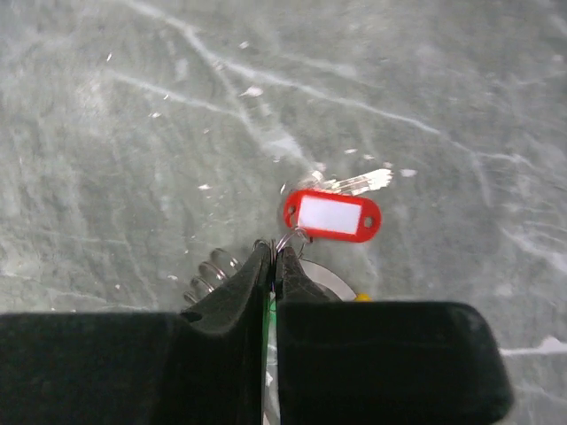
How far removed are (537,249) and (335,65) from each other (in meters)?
0.144

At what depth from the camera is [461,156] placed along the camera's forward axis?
0.171 m

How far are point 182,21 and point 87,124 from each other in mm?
61

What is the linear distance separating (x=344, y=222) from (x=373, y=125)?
0.048 metres

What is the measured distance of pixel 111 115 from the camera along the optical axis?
153 millimetres

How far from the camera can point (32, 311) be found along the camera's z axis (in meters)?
0.166

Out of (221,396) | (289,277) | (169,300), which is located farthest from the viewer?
(169,300)

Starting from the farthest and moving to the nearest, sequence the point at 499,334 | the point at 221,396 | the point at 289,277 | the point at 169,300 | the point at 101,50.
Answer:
the point at 499,334 → the point at 169,300 → the point at 101,50 → the point at 289,277 → the point at 221,396

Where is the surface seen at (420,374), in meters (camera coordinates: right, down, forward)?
(0.011, 0.015, 0.030)

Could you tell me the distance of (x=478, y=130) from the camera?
0.169 metres

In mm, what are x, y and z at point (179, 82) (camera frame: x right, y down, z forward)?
(-49, -56, 153)

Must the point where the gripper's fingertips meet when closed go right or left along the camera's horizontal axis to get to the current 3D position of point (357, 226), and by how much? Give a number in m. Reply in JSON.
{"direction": "right", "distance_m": 0.036}

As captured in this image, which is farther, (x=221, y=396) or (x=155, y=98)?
(x=155, y=98)

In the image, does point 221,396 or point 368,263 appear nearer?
point 221,396

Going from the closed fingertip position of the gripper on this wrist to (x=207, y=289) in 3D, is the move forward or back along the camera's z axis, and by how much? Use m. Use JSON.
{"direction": "forward", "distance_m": 0.021}

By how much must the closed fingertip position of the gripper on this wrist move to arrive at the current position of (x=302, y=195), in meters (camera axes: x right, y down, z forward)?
(0.009, -0.024, 0.013)

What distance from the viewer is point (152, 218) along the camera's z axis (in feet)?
0.534

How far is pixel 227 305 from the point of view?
0.274 ft

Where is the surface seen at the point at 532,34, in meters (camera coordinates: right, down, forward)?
(0.114, -0.083, 0.163)

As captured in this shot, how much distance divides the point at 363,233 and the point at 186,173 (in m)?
0.089

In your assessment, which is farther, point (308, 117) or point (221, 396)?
point (308, 117)

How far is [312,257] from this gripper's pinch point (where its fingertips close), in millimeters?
29

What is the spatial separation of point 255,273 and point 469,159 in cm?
12.6

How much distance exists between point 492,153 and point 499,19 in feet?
0.202

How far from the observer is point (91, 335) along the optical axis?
33 millimetres

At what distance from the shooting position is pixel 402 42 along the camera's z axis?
0.519 feet

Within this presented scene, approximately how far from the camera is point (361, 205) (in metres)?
0.168
